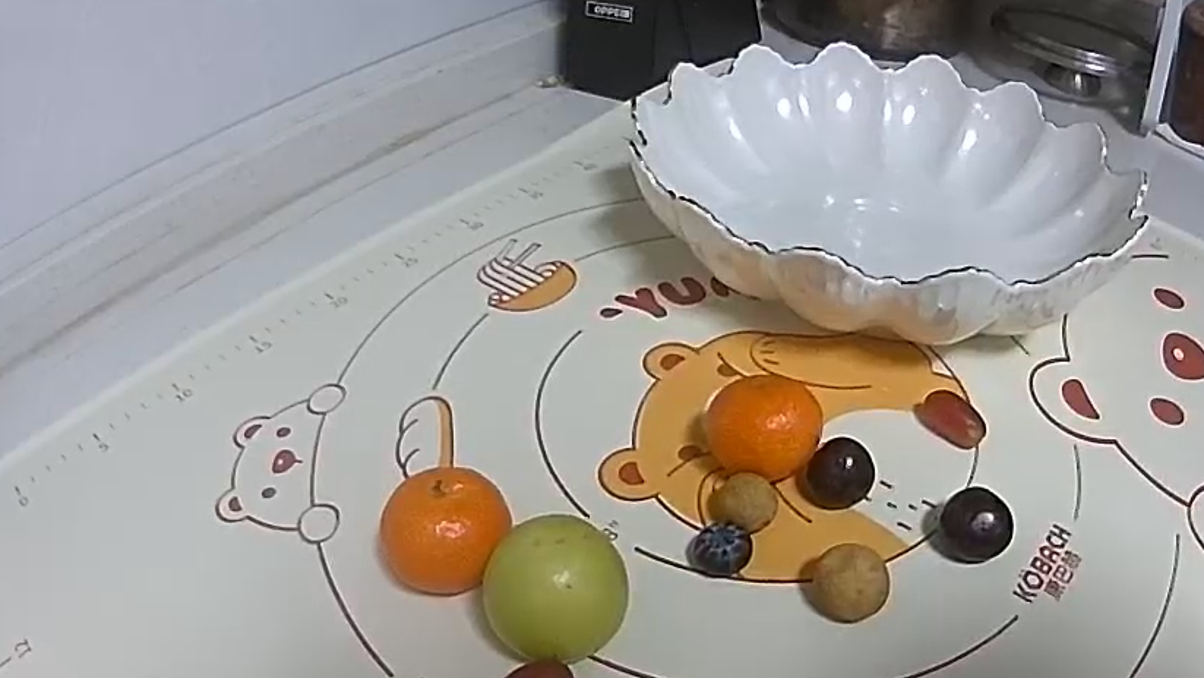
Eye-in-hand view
Viewed upside down, would the green apple look lower in the photo than the black knife block seen at x=678, y=2? Format: JSON
Answer:
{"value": "no"}
With view-space z negative in front of the camera, would the black knife block seen at x=678, y=2 or the orange seen at x=442, y=524 have a z of greater magnitude? Answer the black knife block seen at x=678, y=2 or the orange seen at x=442, y=524. Format: JSON
Answer:
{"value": "the black knife block"}
Which way should I slide the picture under the crop box to centre the white bowl seen at x=922, y=207, left or right? Format: JSON
Answer:
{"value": "left"}
If pixel rows were numbered from the bottom of the photo upward, which of the black knife block seen at x=678, y=2 or the green apple would sit on a higher-numbered row? Format: JSON
Answer:
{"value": "the black knife block"}
Picture this frame reflected across its horizontal center line. On which side of the orange seen at x=442, y=524, right or left, does the black knife block seen at x=678, y=2 land? Format: JSON
Answer:
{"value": "right"}
Which direction, left or right, would you tug the white bowl seen at x=922, y=207 to get it nearer the middle of the image? Format: JSON
Answer:
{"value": "left"}
